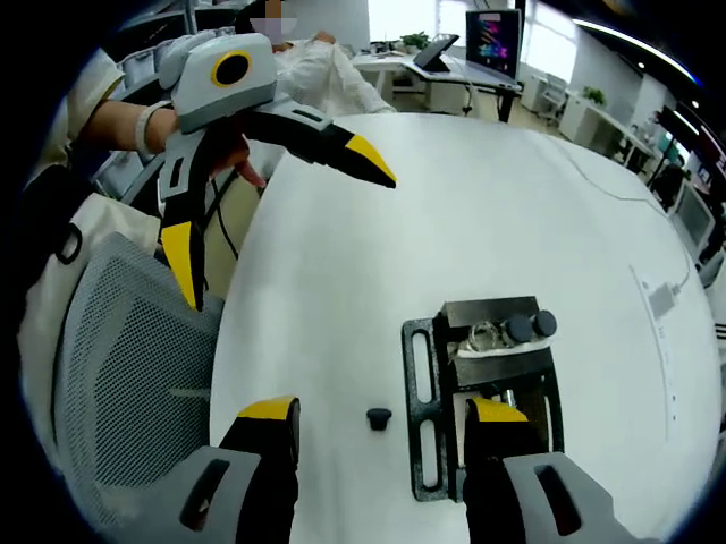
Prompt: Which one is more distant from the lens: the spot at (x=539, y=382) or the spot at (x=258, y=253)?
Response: The spot at (x=258, y=253) is deeper.

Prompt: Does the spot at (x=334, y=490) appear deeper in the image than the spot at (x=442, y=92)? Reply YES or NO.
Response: NO

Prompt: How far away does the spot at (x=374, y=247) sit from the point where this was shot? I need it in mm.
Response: That's 248 millimeters.

